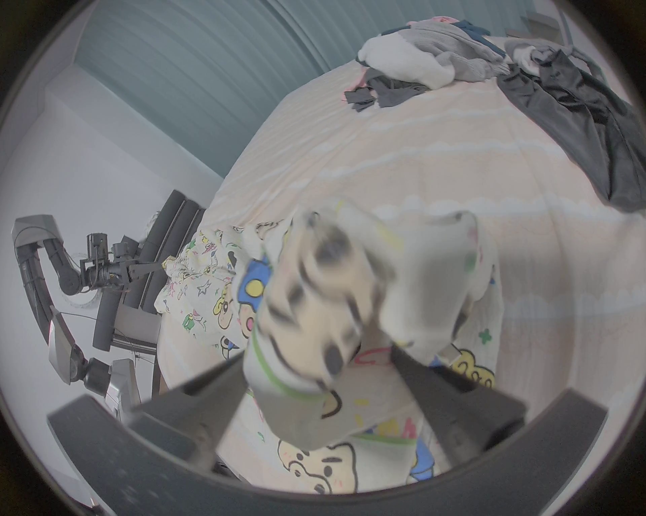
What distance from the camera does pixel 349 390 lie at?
0.097 m

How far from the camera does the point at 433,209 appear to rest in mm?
123

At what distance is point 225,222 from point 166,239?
1651mm

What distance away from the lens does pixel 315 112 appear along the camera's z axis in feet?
1.222

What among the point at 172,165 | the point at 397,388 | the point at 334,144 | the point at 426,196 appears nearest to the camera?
the point at 397,388

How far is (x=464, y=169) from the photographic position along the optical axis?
0.118 m

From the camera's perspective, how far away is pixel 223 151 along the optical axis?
154.0 centimetres

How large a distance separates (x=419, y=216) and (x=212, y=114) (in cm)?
194.8

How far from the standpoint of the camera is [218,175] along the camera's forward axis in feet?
5.985

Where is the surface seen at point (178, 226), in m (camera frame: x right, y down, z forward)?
(-1.478, -0.325, 1.449)

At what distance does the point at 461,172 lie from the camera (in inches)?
4.71

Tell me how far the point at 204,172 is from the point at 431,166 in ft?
7.546

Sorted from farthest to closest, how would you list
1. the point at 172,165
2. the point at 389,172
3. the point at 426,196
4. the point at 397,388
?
the point at 172,165
the point at 389,172
the point at 426,196
the point at 397,388

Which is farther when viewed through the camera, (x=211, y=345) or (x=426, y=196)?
(x=211, y=345)

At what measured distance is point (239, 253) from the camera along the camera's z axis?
0.604 feet

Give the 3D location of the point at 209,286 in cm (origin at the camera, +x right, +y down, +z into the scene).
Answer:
(-14.1, 3.4, 19.1)

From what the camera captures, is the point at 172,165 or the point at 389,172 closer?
the point at 389,172

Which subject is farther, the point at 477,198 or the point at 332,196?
the point at 332,196

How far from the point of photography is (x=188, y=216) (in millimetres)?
1539

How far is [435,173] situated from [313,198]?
136 mm

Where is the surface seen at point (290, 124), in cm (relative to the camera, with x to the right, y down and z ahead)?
(-9.8, -40.2, 43.7)

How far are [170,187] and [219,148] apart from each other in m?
0.653

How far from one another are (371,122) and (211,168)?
7.394 feet
